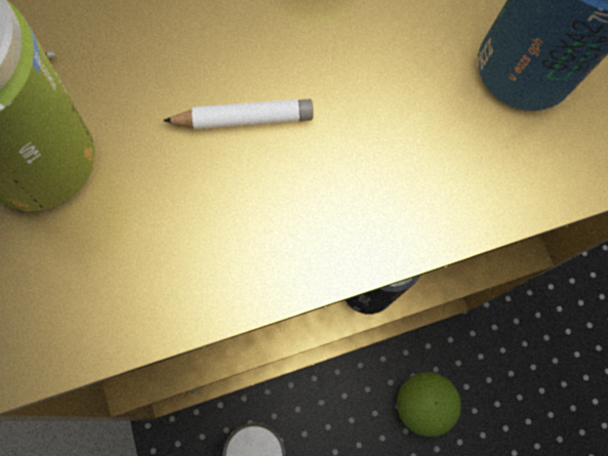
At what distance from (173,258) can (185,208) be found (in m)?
0.03

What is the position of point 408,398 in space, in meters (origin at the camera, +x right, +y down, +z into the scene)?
(0.134, 0.219, 0.902)

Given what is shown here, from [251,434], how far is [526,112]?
553 millimetres

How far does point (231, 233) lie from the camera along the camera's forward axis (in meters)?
0.39

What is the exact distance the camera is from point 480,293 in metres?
0.93

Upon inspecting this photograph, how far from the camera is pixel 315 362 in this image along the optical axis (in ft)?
3.14

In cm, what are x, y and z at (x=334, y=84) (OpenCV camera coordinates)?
(1.9, -8.7, 42.2)

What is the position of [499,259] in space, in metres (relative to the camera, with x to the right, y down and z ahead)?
(0.197, 0.032, 0.707)

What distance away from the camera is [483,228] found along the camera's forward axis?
40.3 cm

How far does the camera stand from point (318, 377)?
963 mm

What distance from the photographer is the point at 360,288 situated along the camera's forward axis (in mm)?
389

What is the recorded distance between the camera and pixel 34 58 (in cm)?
28.5

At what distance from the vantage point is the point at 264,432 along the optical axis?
2.733 feet

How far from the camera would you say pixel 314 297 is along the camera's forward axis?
38.6 centimetres

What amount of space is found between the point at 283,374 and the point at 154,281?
1.988ft

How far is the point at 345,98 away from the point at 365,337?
0.60 m
